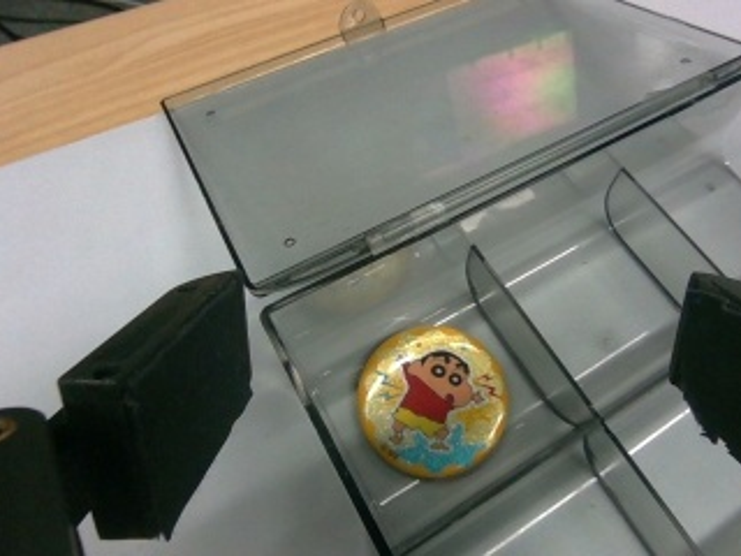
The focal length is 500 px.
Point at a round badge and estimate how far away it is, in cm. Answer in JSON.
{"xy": [434, 399], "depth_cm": 14.7}
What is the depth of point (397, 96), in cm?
20.6
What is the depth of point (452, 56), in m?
0.217
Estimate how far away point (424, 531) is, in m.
0.137
